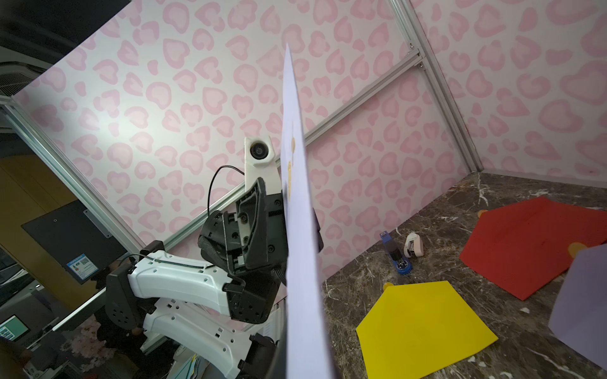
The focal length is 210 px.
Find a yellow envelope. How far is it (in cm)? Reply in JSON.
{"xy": [420, 329], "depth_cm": 40.3}
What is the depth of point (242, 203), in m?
0.212
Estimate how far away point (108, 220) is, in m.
0.636
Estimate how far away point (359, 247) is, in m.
0.752
